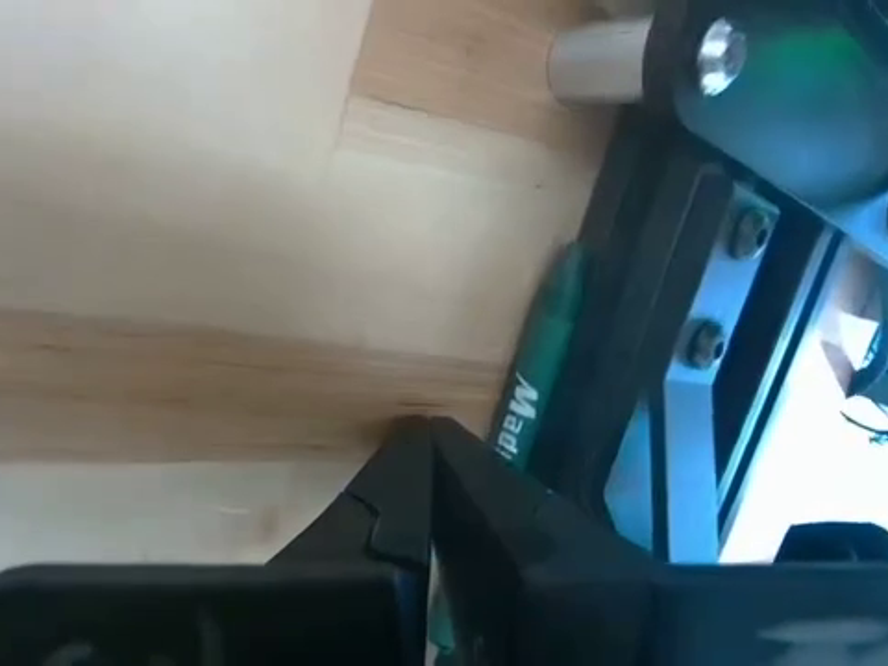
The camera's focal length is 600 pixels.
To bring the tool in line with the green marker at <539, 361>, nudge it right.
The approach-axis offset between the TCP and the green marker at <539, 361> is 1 centimeter.
To line up on the green marker at <539, 361>, the camera view shows the gripper should go up.
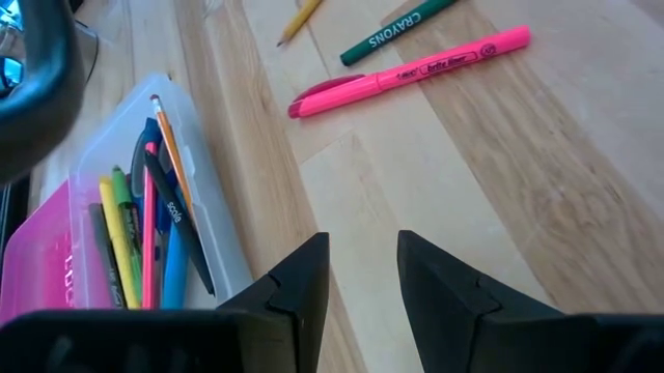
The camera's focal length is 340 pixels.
To bring the tool in line with the pink highlighter at <409, 72>, nudge it right.
The approach-axis offset between the TCP and the pink highlighter at <409, 72> is 10 centimeters.
To line up on the pink highlighter at <409, 72>, the camera view shows the gripper should go up.
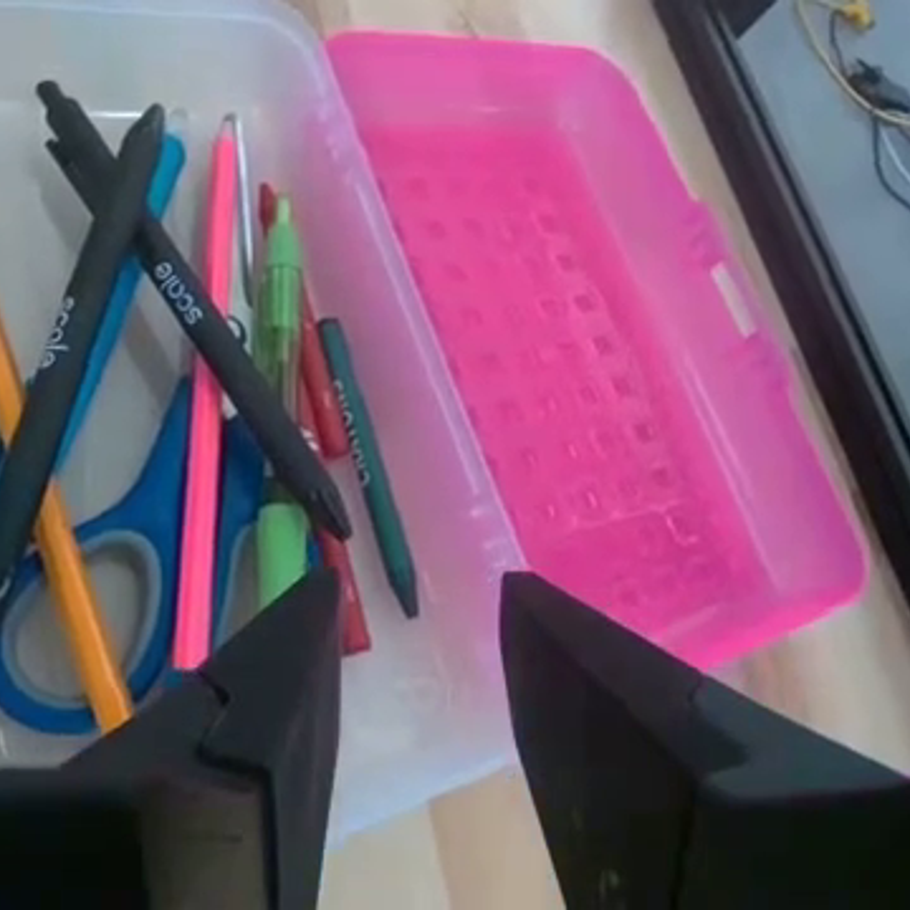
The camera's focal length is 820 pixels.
To bring the tool in line with the supply box at <41, 380>, nudge it left.
The approach-axis offset between the TCP and the supply box at <41, 380> is 8 centimeters.
